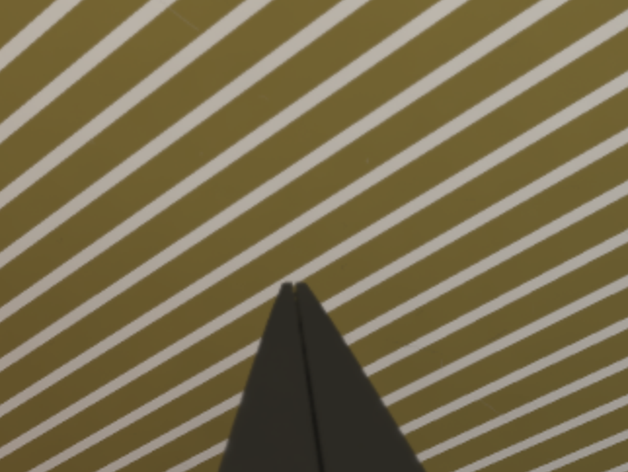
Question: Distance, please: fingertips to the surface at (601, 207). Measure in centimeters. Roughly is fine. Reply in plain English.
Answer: 11 cm away.

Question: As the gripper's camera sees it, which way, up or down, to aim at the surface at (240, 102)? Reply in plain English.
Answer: Up, toward the surface at (240, 102).

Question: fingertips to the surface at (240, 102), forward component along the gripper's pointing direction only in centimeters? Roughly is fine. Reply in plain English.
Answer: Estimated 5 cm.

